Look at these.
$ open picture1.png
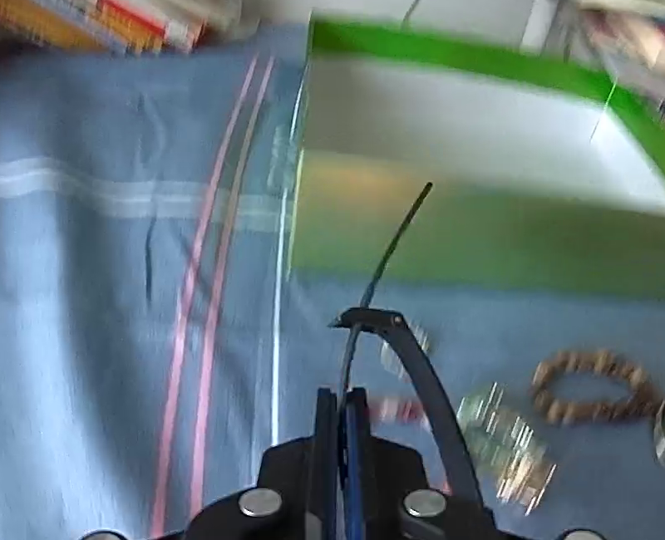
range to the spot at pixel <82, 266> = 24.9 centimetres.
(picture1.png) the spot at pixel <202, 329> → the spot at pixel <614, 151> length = 36.6 centimetres.
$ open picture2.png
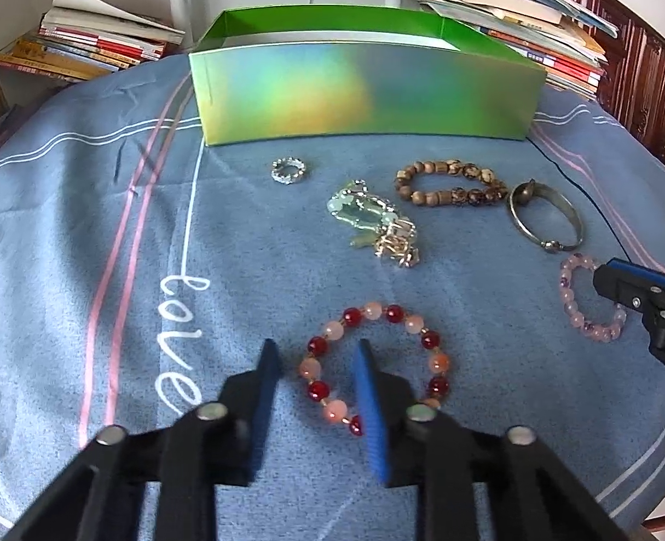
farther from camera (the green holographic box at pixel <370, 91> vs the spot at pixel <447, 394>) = The green holographic box at pixel <370, 91>.
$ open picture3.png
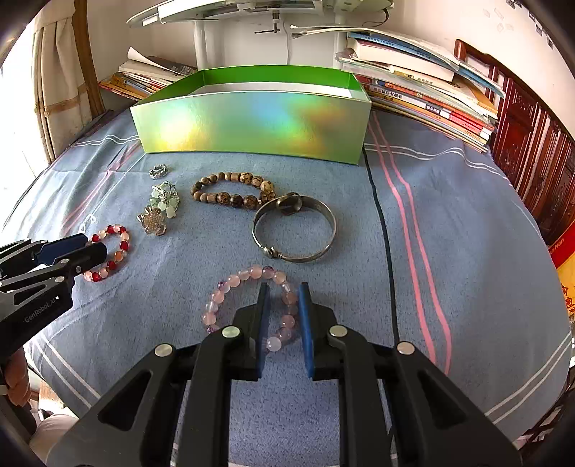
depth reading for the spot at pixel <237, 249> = 15.3 centimetres.
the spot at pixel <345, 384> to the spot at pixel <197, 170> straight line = 22.7 centimetres.
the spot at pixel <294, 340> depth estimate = 11.2 centimetres.
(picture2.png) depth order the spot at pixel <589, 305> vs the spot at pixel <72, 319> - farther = The spot at pixel <589, 305>.
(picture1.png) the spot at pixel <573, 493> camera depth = 19.7 centimetres.
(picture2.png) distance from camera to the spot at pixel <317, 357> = 13.2 centimetres.
